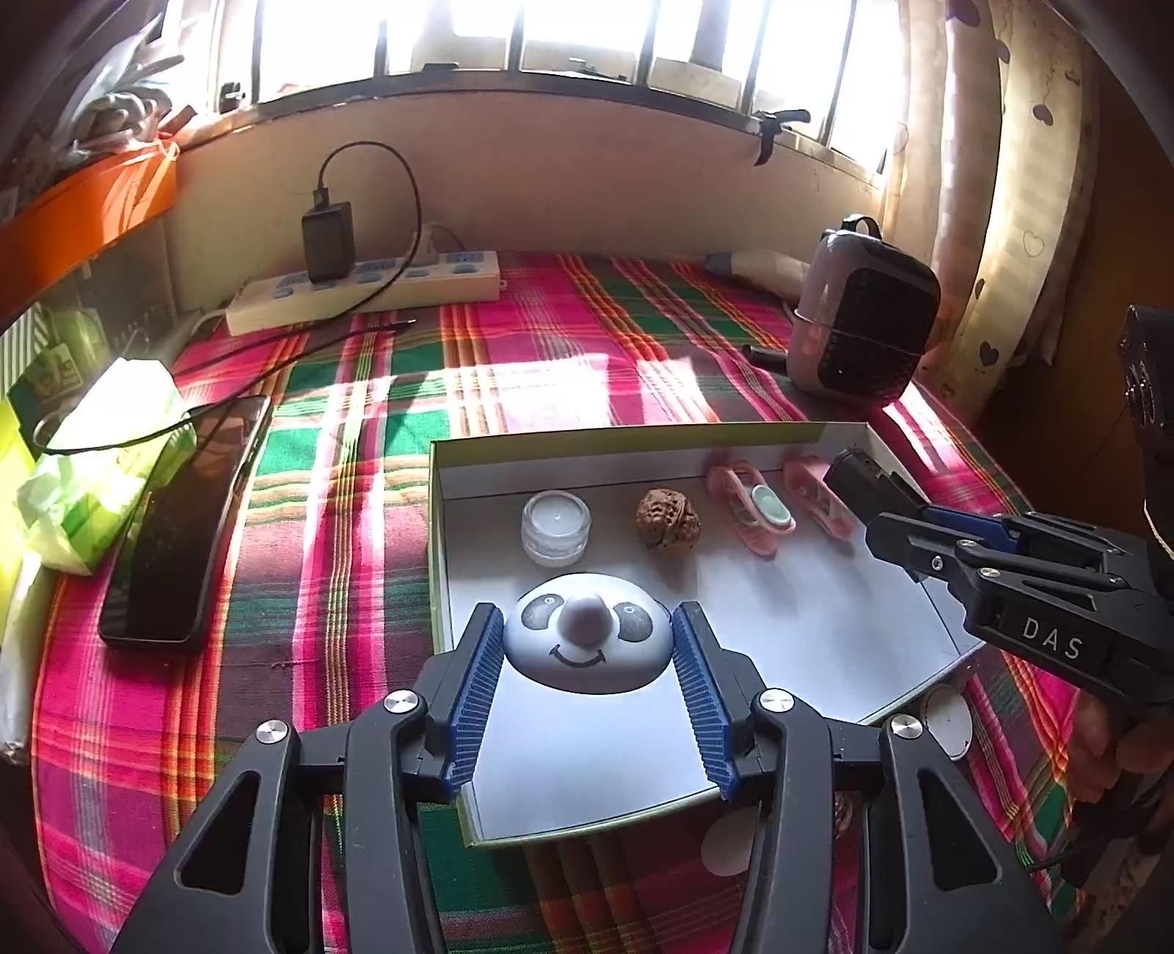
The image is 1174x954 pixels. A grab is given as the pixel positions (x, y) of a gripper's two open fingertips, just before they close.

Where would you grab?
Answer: [[580, 787], [587, 869]]

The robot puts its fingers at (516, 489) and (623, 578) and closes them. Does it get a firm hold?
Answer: No

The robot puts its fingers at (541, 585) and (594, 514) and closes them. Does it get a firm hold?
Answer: Yes

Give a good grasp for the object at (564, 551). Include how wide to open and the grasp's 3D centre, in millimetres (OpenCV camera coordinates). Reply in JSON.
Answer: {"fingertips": [[497, 534], [612, 546]], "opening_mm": 48, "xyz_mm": [-13, 17, 185]}

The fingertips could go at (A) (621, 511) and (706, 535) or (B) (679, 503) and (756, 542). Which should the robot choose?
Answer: A

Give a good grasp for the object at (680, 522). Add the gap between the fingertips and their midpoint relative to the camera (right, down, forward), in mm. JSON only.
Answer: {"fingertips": [[608, 517], [714, 559]], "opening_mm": 49, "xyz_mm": [32, 17, 191]}

